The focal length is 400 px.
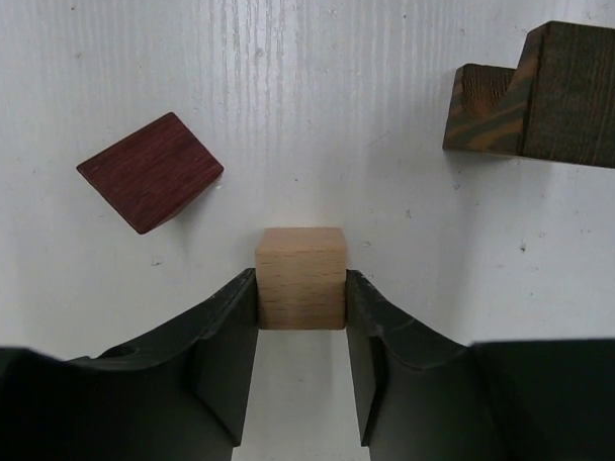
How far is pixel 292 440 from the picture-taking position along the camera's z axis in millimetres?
177

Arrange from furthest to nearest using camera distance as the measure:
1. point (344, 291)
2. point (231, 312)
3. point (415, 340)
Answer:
point (344, 291) > point (231, 312) > point (415, 340)

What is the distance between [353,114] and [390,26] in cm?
3.2

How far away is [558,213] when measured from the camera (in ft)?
0.497

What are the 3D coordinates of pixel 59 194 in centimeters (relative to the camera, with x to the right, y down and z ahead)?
(-9.6, -1.4, 15.4)

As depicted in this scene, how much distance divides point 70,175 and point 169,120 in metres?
0.045

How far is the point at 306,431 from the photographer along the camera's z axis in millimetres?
176

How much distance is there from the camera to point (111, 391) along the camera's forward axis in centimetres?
4.7

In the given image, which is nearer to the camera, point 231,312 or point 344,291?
point 231,312

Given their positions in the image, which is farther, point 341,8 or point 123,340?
point 123,340

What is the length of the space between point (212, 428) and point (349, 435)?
4.44 inches

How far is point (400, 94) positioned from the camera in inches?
5.64

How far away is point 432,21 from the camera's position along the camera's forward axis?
5.42 inches

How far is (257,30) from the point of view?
140mm

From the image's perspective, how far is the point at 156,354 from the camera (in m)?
0.073

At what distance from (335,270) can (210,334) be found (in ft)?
0.183

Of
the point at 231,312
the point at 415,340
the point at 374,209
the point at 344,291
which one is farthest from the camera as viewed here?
the point at 374,209

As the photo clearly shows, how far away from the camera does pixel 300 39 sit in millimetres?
140

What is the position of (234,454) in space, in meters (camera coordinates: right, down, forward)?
(-0.019, 0.059, 0.103)

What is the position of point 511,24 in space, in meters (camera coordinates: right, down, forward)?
(0.072, -0.072, 0.137)

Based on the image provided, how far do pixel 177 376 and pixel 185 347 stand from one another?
1.4 centimetres

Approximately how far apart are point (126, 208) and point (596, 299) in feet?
0.603

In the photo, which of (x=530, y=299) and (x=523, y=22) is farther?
(x=530, y=299)
